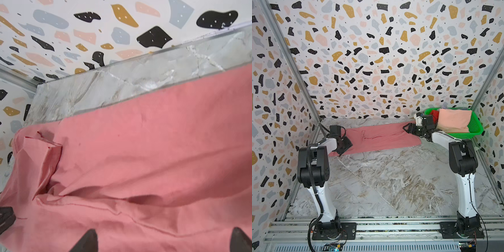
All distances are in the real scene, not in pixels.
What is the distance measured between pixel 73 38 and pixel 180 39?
20.3 centimetres

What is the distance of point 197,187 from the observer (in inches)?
6.59

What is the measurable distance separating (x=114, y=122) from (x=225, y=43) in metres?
0.171

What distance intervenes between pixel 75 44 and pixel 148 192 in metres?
0.302

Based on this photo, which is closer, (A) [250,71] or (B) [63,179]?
(A) [250,71]

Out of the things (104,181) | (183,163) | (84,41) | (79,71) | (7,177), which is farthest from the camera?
(7,177)

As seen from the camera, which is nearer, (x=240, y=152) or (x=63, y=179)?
(x=240, y=152)

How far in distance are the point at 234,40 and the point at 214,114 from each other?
0.079m

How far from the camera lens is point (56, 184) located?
0.355m

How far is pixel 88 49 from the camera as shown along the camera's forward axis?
0.388m

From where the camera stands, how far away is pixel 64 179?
13.48 inches

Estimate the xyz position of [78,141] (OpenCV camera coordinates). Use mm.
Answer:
(-76, 24, 348)

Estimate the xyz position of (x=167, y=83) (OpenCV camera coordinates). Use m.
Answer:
(0.054, -0.051, 0.242)

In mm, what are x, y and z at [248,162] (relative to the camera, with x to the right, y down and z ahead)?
(98, 28, 138)

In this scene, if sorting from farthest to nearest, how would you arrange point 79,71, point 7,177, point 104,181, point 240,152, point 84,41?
point 7,177
point 79,71
point 84,41
point 104,181
point 240,152

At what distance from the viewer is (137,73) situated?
0.296 m

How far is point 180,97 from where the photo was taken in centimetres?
20.5

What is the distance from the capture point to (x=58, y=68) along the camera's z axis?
530 mm

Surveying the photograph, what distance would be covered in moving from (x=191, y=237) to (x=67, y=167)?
0.245m

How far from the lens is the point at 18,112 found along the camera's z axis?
2.288 ft

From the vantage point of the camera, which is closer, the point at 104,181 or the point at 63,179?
the point at 104,181

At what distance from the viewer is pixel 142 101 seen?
0.246 m

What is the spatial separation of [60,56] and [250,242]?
47.1 cm
